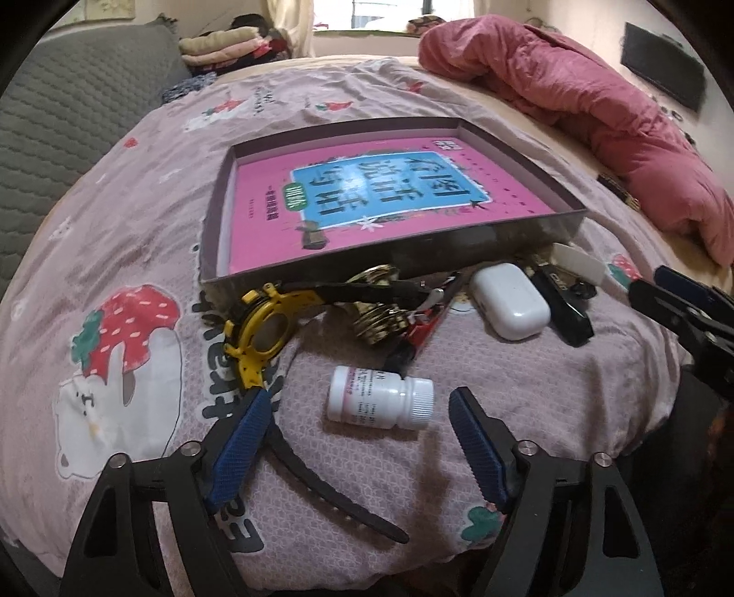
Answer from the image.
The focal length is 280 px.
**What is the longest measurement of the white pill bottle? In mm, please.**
47 mm

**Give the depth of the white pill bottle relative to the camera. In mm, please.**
120 mm

